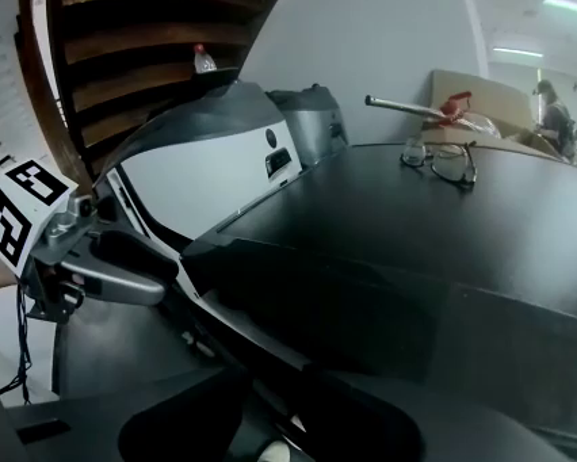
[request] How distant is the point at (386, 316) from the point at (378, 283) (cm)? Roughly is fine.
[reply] Approximately 2 cm.
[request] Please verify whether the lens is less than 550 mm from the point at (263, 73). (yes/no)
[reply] no
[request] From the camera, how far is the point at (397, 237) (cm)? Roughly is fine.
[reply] Estimated at 15 cm.
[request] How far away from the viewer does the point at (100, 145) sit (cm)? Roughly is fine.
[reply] That's 101 cm.
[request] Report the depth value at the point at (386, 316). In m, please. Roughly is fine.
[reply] Close to 0.11 m.
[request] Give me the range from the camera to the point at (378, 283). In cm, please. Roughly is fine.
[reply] The point at (378, 283) sits about 12 cm away.
